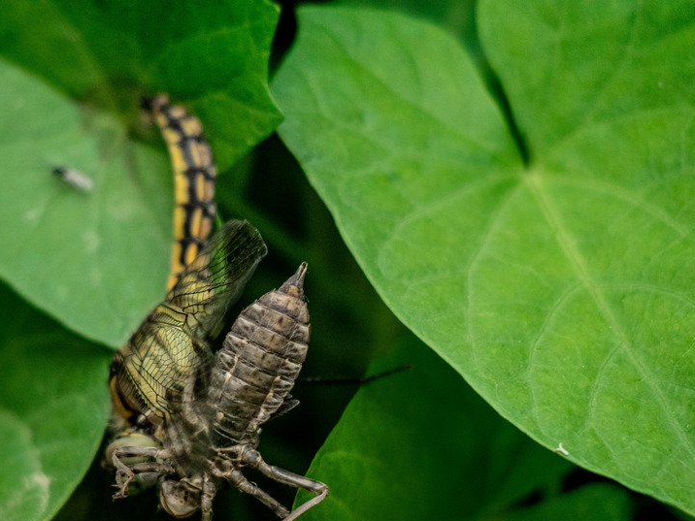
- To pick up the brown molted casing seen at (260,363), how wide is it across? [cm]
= 0.7
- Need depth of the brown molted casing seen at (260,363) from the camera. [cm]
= 8.3
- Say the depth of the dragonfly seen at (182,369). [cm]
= 8.8
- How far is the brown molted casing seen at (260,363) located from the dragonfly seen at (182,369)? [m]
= 0.009
